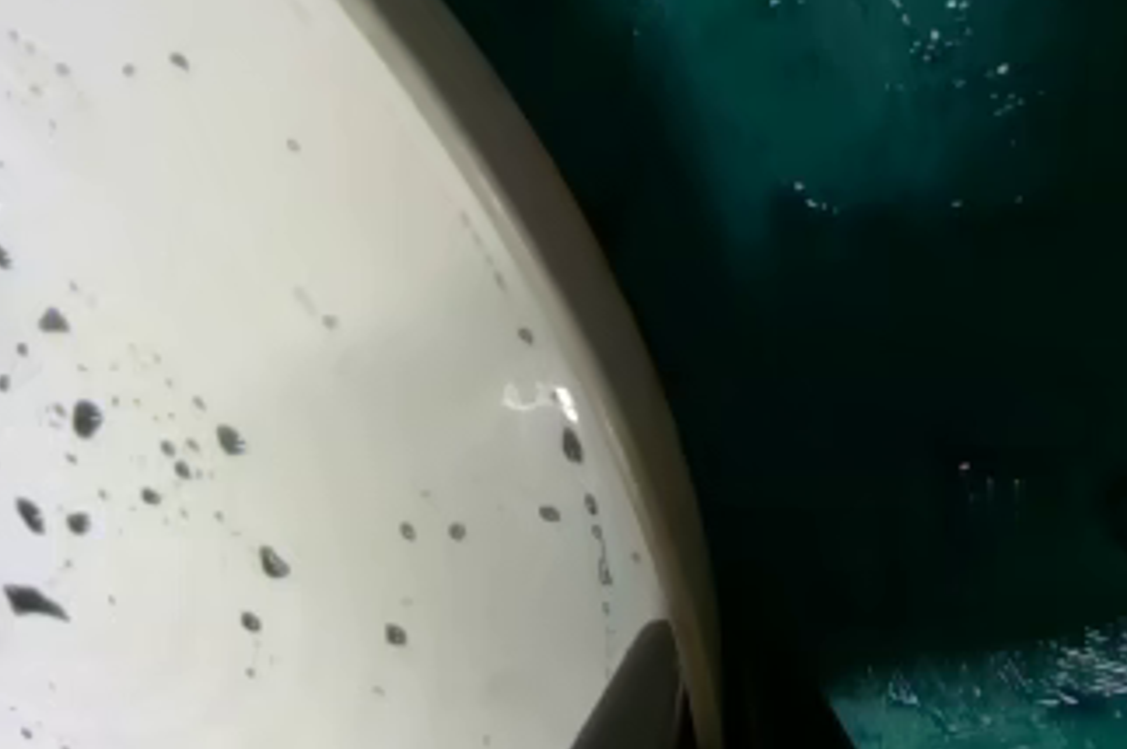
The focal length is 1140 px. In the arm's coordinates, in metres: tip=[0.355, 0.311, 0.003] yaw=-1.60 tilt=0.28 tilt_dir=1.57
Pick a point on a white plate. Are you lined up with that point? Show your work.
White plate: pixel (33, 26)
Going straight down, the gripper lands at: (724, 646)
Gap right in the picture ≈ -0.062 m
Gap up in the picture ≈ 0.049 m
Picture right, in the arm's axes = (cos(yaw), sin(yaw)) = (cos(-1.60), sin(-1.60)) = (-0.029, -1.000)
Picture up, in the arm's axes = (-sin(yaw), cos(yaw)) = (1.000, -0.029)
Move = gap right × picture right + gap up × picture up = -0.062 × (-0.029, -1.000) + 0.049 × (1.000, -0.029) = (0.051, 0.061) m
Goal = tip + move = (0.355, 0.311) + (0.051, 0.061) = (0.406, 0.372) m
Distance to move = √(0.051² + 0.061²) = 0.080 m
Lined up (within 0.02 m)? 0.080 ≥ 0.02, so no
